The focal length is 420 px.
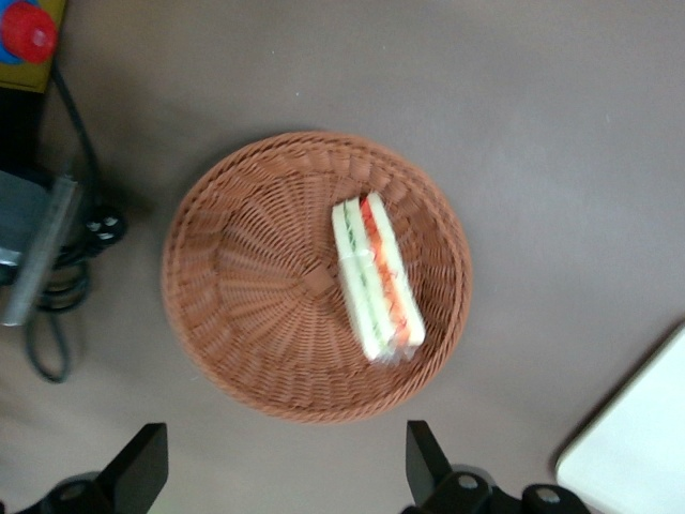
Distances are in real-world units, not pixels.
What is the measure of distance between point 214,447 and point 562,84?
21.71 inches

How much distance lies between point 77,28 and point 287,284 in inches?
11.98

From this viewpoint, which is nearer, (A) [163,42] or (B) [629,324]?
(A) [163,42]

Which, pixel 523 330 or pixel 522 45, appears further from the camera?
pixel 523 330

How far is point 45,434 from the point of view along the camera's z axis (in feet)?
1.667

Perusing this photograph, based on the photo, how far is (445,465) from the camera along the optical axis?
115 mm

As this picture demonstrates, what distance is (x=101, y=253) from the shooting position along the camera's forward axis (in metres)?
0.431

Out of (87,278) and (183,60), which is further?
(87,278)

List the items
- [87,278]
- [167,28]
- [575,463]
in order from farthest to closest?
[575,463] → [87,278] → [167,28]

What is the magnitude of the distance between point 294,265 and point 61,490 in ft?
1.078

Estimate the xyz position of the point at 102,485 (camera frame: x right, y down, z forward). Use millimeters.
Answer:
(-62, 57, 106)

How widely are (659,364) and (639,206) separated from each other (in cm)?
18.7

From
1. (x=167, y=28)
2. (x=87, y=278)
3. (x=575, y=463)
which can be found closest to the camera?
(x=167, y=28)

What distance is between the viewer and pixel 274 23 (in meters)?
0.374

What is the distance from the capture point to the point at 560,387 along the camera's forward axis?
0.479 metres

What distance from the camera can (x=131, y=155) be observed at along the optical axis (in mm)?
410

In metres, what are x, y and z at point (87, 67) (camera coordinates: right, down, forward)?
(-0.242, -0.182, 0.387)

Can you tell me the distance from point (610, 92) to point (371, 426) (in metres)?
0.432

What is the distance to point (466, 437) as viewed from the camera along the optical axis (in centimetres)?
50.0

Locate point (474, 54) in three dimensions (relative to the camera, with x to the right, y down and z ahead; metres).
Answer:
(0.119, -0.191, 0.379)

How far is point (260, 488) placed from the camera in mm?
528

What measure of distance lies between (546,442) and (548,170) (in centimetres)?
32.6

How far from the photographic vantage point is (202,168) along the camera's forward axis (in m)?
0.412
